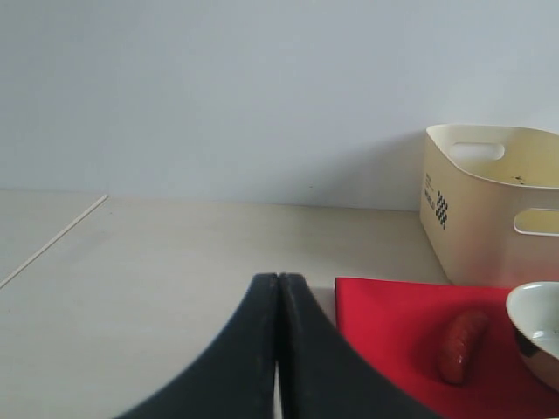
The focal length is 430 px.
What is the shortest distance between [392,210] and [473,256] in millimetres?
226

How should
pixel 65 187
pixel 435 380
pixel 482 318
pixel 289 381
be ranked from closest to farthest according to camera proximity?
pixel 289 381
pixel 435 380
pixel 482 318
pixel 65 187

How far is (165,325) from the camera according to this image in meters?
0.427

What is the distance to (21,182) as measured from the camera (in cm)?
72.3

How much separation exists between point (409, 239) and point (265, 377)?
0.554 metres

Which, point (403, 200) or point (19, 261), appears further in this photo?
point (403, 200)

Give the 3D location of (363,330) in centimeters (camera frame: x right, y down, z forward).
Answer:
(7.8, 12.8, 39.3)

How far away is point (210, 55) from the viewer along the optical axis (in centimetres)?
60.8

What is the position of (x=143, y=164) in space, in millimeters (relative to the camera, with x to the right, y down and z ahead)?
(-214, -41, 689)

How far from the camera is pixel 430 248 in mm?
570

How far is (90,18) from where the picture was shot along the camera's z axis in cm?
60.2

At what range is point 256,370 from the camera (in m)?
0.072

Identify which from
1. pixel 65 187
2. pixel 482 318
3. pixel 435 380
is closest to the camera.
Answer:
pixel 435 380

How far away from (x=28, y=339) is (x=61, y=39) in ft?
1.372

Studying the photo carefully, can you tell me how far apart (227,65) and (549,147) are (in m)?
0.455

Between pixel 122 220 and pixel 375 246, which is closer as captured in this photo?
pixel 375 246

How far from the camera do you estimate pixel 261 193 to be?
0.691 metres

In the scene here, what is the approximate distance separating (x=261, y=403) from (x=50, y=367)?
1.281 ft

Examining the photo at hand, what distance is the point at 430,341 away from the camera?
0.380 metres

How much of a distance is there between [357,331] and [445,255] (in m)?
0.174

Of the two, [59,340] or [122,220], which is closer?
[59,340]

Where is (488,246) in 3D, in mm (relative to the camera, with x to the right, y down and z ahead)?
(215, 58, 443)

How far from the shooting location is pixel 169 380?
1.191ft
